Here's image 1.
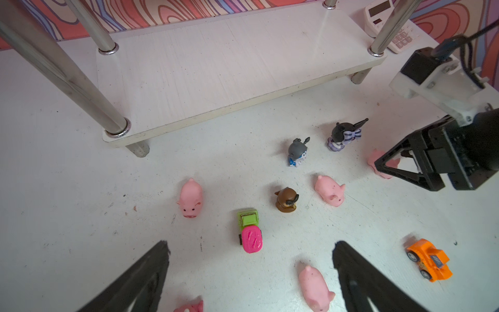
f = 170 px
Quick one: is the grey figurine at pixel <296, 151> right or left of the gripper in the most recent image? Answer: Right.
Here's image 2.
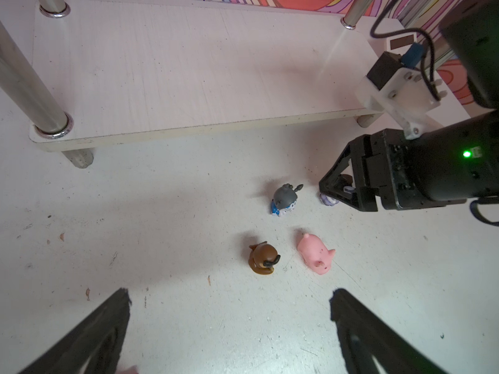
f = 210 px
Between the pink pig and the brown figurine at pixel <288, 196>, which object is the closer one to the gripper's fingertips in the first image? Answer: The brown figurine.
